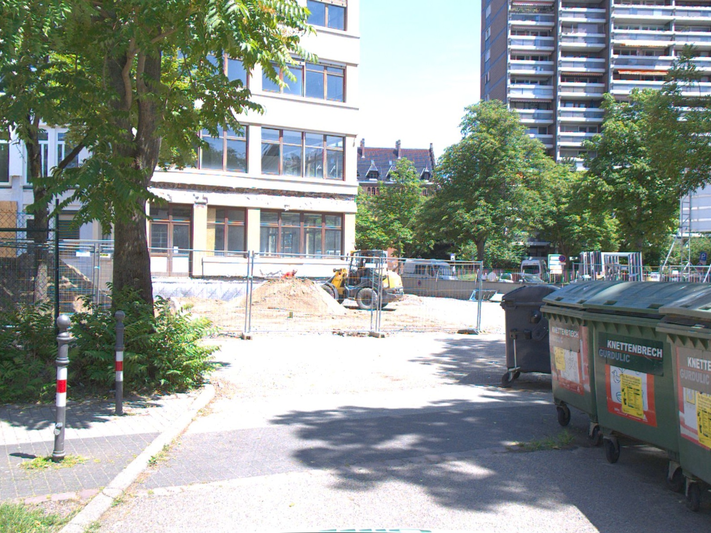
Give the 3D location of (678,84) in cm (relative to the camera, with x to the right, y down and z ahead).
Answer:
(615, -331, 1383)

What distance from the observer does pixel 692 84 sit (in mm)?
14424

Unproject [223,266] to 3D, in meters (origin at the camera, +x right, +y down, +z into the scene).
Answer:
(-6.79, -0.02, 36.74)

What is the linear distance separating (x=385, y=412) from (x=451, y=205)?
4170 centimetres

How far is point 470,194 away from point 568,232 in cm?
1389

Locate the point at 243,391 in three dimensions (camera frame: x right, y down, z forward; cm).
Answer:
(-146, 156, 936)

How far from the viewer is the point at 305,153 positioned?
45.6m

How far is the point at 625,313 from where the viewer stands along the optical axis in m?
5.75

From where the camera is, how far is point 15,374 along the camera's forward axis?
25.0 ft

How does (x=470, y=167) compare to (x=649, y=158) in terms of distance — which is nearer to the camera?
(x=649, y=158)

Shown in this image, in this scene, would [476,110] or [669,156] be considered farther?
[476,110]

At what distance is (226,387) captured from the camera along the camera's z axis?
9.44 meters

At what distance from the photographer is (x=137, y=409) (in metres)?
7.79

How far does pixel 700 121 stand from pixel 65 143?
16.7 metres

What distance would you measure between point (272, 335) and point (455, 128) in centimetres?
3565

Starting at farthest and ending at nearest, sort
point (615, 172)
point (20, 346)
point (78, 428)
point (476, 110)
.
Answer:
point (476, 110), point (615, 172), point (20, 346), point (78, 428)

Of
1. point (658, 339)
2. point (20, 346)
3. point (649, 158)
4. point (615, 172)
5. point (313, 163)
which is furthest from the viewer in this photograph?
point (313, 163)

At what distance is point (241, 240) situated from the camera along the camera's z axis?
128ft

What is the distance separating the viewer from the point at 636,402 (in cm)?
569

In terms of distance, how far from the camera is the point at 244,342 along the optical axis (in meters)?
16.4

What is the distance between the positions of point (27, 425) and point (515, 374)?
21.8ft

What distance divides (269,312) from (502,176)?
26.2m

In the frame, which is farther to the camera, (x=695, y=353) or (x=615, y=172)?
(x=615, y=172)
